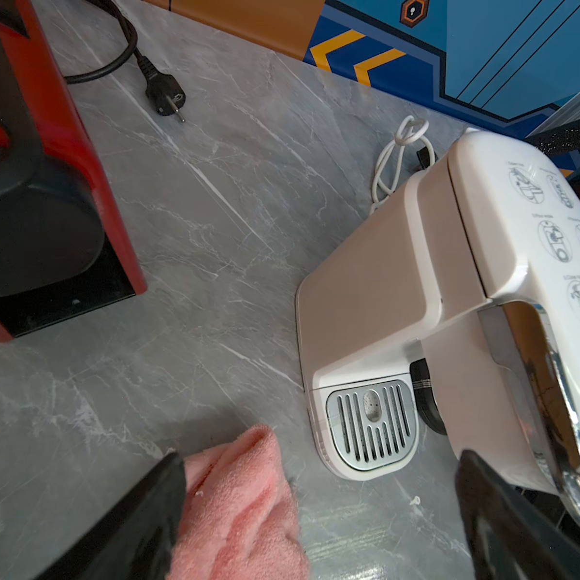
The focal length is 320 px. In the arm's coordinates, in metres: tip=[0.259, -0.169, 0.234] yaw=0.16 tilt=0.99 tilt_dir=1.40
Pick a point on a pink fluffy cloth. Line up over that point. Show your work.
Pink fluffy cloth: pixel (238, 526)
Going straight down, the gripper lands at: (216, 457)
Gap right in the image ≈ 0.018 m
Gap up in the image ≈ -0.039 m
Image right, in the arm's axes = (cos(yaw), sin(yaw)) = (cos(0.16), sin(0.16)) = (0.987, 0.159)
Image up, in the arm's axes = (-sin(yaw), cos(yaw)) = (-0.159, 0.987)
Move = gap right × image right + gap up × image up = 0.018 × (0.987, 0.159) + (-0.039) × (-0.159, 0.987) = (0.024, -0.036) m
New position = tip + move = (0.259, -0.169) + (0.024, -0.036) = (0.283, -0.205) m
Length of the move = √(0.024² + (-0.036)²) = 0.043 m
Already lined up (within 0.02 m)? 0.043 ≥ 0.02, so no
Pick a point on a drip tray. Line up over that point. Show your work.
Drip tray: pixel (370, 412)
Going straight down, the gripper lands at: (216, 457)
Gap right in the image ≈ 0.153 m
Gap up in the image ≈ 0.038 m
Image right, in the arm's axes = (cos(yaw), sin(yaw)) = (cos(0.16), sin(0.16)) = (0.987, 0.159)
Image up, in the arm's axes = (-sin(yaw), cos(yaw)) = (-0.159, 0.987)
Move = gap right × image right + gap up × image up = 0.153 × (0.987, 0.159) + 0.038 × (-0.159, 0.987) = (0.145, 0.062) m
New position = tip + move = (0.259, -0.169) + (0.145, 0.062) = (0.404, -0.107) m
Length of the move = √(0.145² + 0.062²) = 0.158 m
Already lined up (within 0.02 m)? 0.158 ≥ 0.02, so no
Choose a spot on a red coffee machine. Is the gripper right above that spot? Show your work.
Red coffee machine: pixel (16, 167)
Going straight down, the gripper lands at: (216, 457)
Gap right in the image ≈ -0.103 m
Gap up in the image ≈ 0.085 m
Image right, in the arm's axes = (cos(yaw), sin(yaw)) = (cos(0.16), sin(0.16)) = (0.987, 0.159)
Image up, in the arm's axes = (-sin(yaw), cos(yaw)) = (-0.159, 0.987)
Move = gap right × image right + gap up × image up = -0.103 × (0.987, 0.159) + 0.085 × (-0.159, 0.987) = (-0.115, 0.068) m
New position = tip + move = (0.259, -0.169) + (-0.115, 0.068) = (0.144, -0.101) m
Length of the move = √((-0.115)² + 0.068²) = 0.134 m
Lined up (within 0.02 m)? 0.134 ≥ 0.02, so no
